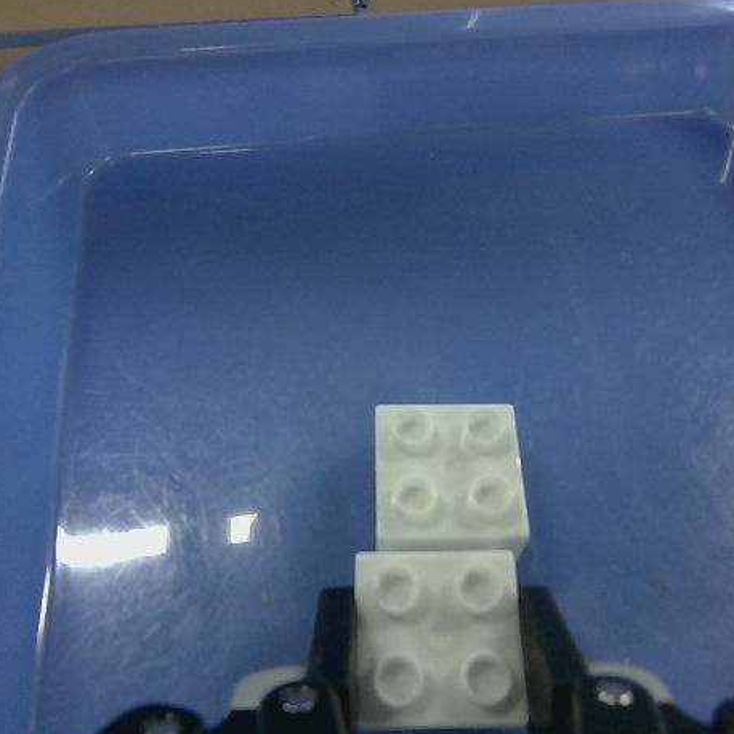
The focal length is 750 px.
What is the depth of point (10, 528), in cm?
16.5
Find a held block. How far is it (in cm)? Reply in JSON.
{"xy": [439, 638], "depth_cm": 14.1}
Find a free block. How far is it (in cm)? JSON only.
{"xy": [449, 479], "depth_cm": 16.2}
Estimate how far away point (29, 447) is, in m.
0.179
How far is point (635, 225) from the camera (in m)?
0.231
